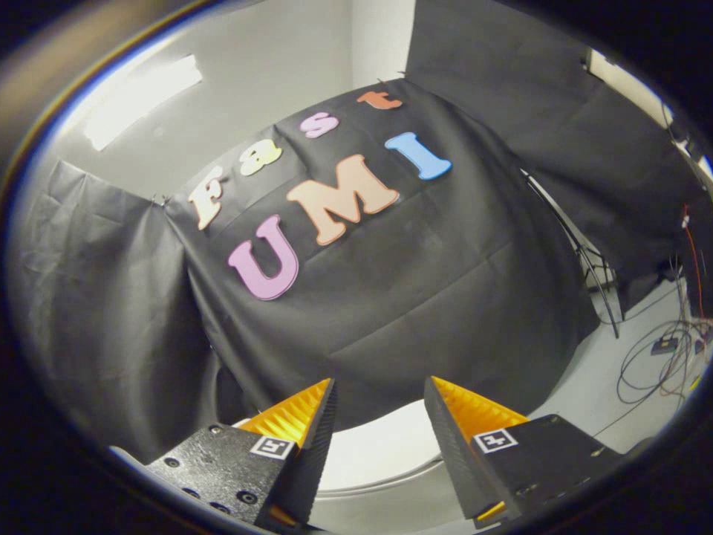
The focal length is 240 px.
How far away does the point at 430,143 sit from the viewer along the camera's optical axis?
740 mm

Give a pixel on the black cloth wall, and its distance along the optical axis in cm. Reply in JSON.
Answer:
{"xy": [384, 297], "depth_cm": 66.1}

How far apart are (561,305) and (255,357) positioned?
1026mm

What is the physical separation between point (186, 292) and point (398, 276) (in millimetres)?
771

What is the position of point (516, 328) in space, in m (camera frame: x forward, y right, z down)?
(0.564, 0.463, 0.206)

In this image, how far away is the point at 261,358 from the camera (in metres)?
0.684

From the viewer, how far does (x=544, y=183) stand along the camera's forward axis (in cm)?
70.9

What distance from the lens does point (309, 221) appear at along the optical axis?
2.494 ft

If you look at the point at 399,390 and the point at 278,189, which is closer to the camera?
the point at 399,390

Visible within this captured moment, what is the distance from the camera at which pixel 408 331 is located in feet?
2.051

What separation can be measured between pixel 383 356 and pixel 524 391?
487mm

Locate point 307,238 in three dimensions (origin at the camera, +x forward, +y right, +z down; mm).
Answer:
(748, -158, -107)

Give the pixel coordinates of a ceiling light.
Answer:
(139, 96)

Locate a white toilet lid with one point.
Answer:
[388,446]

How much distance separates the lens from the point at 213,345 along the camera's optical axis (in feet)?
2.275

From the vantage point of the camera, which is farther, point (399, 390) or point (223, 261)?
point (223, 261)

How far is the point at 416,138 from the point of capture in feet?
2.462

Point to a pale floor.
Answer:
[607, 386]

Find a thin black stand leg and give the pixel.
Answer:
[592, 267]

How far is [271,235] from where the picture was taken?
2.540 ft

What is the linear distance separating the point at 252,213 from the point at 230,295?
0.347 metres
